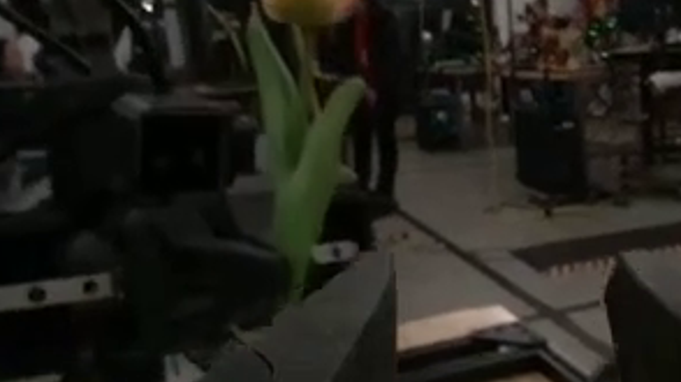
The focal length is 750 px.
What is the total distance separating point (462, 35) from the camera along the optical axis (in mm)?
5366

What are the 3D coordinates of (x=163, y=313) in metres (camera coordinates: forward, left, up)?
(0.315, 0.069, -0.049)

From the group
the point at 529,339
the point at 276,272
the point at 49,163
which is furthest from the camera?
the point at 529,339

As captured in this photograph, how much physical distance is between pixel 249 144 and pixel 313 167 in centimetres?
12.2

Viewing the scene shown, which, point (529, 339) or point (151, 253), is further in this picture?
point (529, 339)

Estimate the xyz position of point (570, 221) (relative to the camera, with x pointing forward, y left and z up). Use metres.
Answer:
(3.977, -1.257, -0.164)

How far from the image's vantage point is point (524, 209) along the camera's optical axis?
168.82 inches

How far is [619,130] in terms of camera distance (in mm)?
4614

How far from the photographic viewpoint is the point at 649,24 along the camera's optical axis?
14.286 feet

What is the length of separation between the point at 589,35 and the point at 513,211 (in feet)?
4.43

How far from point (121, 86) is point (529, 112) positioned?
14.664 ft

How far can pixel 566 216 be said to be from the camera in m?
4.08

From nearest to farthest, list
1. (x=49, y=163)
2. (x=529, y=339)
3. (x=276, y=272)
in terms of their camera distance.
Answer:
1. (x=276, y=272)
2. (x=49, y=163)
3. (x=529, y=339)

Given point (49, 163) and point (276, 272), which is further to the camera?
point (49, 163)

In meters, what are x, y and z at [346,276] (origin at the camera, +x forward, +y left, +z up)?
(0.095, -0.001, -0.011)

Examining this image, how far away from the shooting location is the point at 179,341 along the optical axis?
31.9cm

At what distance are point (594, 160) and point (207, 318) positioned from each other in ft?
14.70

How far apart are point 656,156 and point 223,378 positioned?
15.926 ft

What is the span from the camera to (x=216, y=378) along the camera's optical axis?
6.9 centimetres

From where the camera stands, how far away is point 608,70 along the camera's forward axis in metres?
4.52

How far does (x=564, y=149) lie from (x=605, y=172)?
29.6 cm

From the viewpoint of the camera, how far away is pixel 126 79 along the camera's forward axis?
0.41 metres
